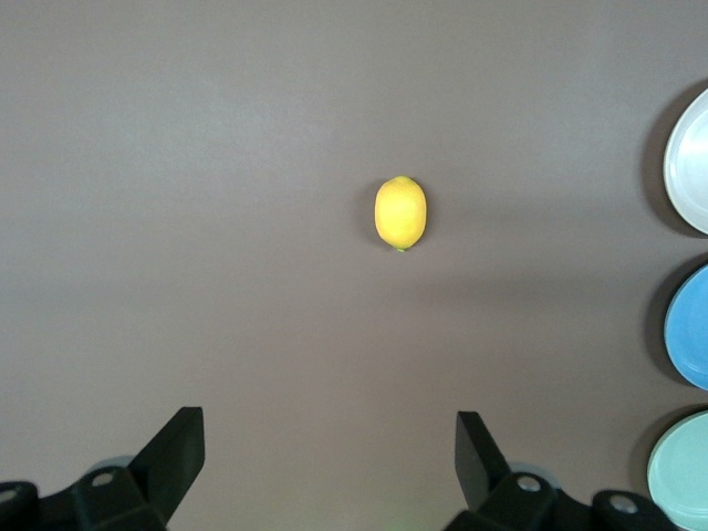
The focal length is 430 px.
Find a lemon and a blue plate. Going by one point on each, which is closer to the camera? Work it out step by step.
Lemon: pixel (399, 212), depth ≈ 50.0 cm
Blue plate: pixel (687, 315), depth ≈ 56.8 cm
Compare the depths: 50.0 < 56.8
Closer to the camera: lemon
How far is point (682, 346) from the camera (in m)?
0.57
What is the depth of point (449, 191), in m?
0.55
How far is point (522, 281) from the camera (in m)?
0.57
